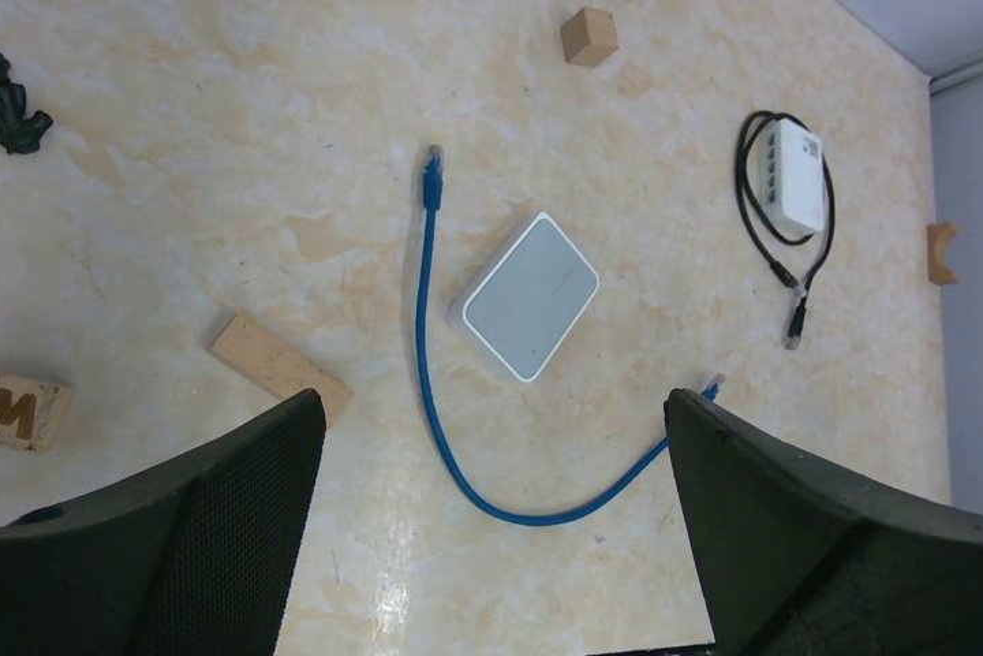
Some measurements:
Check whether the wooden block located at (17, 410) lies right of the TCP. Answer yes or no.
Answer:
no
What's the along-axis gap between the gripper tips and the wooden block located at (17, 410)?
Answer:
~4.8 cm
